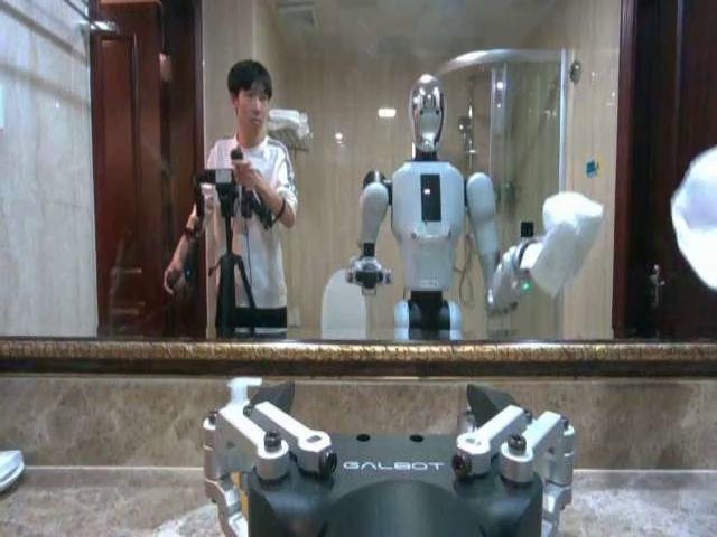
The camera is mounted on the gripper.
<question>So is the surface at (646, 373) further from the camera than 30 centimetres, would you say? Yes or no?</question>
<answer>yes</answer>
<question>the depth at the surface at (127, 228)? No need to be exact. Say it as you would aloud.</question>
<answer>one hundred ninety-eight centimetres</answer>
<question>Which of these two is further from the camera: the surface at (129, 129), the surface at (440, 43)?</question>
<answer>the surface at (440, 43)</answer>
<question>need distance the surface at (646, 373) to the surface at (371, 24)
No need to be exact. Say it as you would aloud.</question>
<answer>two hundred fifty-seven centimetres</answer>
